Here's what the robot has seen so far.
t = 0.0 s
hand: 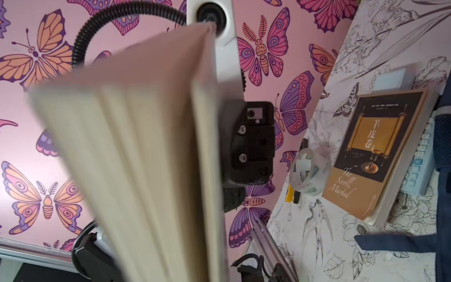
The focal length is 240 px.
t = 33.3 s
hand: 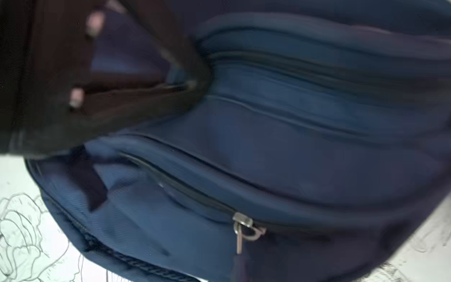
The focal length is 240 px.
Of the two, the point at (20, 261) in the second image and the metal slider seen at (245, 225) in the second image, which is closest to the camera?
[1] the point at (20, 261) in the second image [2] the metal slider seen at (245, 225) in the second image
[2] the metal slider seen at (245, 225) in the second image
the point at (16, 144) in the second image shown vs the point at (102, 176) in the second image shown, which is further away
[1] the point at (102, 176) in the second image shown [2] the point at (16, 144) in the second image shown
[1] the point at (102, 176) in the second image shown
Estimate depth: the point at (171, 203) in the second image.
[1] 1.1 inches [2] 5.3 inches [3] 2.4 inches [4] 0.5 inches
[2] 5.3 inches
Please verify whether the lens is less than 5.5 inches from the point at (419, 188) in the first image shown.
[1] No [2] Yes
[1] No
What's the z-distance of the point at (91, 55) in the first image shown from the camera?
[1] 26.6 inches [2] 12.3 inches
[1] 26.6 inches
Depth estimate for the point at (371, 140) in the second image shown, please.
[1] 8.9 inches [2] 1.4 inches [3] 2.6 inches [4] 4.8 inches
[4] 4.8 inches
